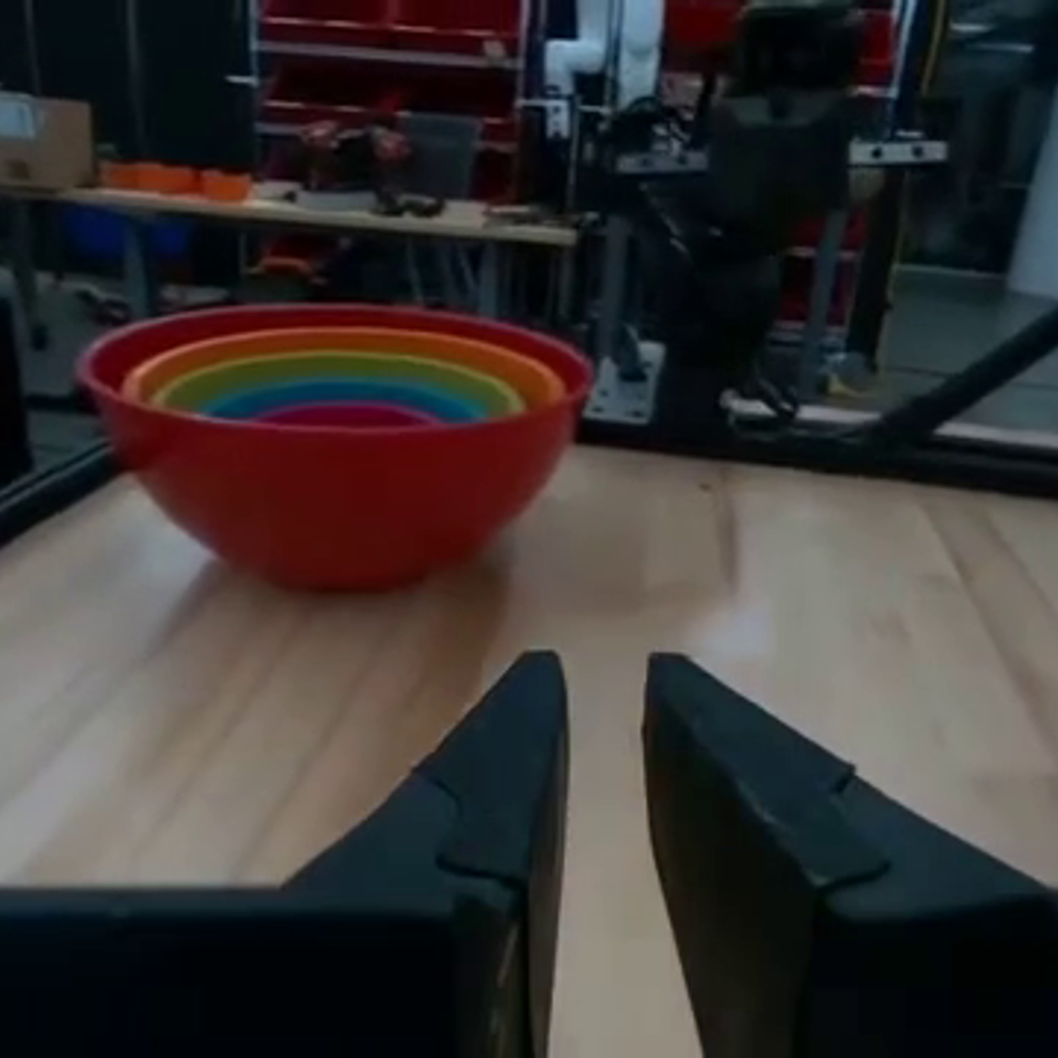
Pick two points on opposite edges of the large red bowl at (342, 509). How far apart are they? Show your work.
Actual size ≈ 20.6 cm
Edges: (116, 448), (565, 448)
Apparent size = 565 - 116 = 449 px
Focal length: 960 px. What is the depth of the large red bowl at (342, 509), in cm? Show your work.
Distance = focal length × actual size / apparent size = 960 × 20.6 / 449 = 44.0 cm
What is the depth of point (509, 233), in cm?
263.1
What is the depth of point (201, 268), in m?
3.71
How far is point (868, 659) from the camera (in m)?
0.46
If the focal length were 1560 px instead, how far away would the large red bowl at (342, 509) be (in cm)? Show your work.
Distance = focal length × actual size / apparent size = 1560 × 20.6 / 449 = 71.6 cm
